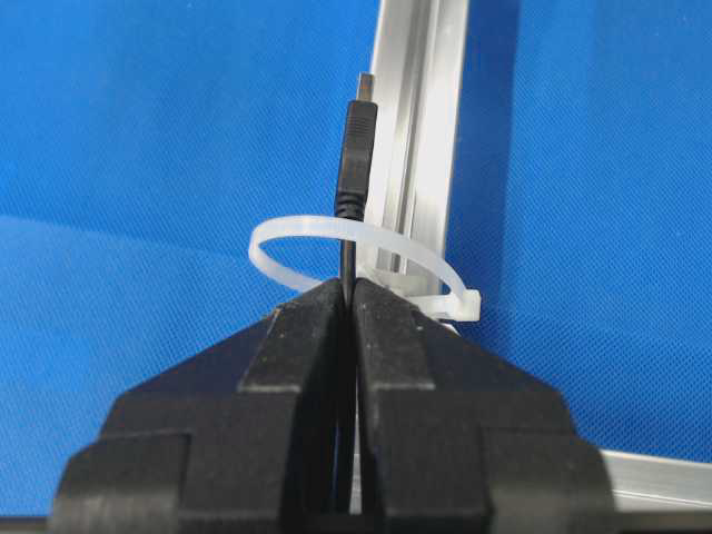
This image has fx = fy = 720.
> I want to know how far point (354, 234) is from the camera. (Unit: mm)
166 mm.
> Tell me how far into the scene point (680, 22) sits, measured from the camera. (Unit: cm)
27.5 cm.
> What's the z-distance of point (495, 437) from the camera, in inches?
2.9 in.
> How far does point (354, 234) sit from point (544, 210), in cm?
10.3 cm.
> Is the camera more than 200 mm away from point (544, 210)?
Yes.
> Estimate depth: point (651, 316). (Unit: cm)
23.1 cm.
